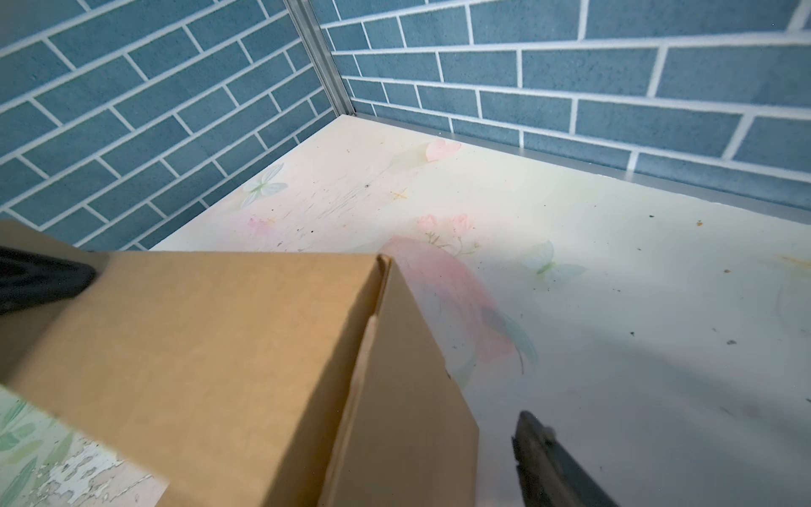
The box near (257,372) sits 56 mm from the gripper's fingertips.
